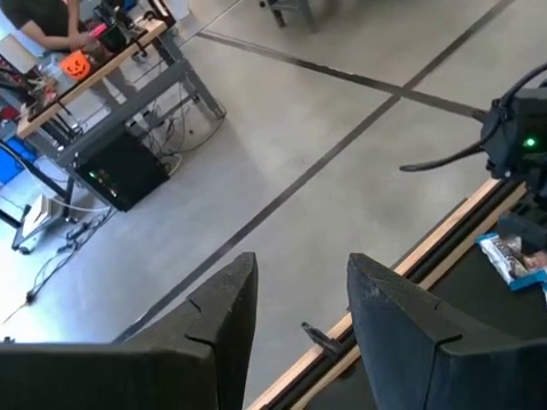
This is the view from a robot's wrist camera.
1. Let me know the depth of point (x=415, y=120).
205.7 cm
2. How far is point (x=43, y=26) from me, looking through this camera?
279.3 cm
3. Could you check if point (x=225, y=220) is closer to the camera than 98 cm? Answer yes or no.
no
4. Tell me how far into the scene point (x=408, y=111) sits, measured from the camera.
213.2 cm
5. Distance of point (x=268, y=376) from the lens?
149.8 cm
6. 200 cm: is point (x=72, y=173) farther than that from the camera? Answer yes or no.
yes
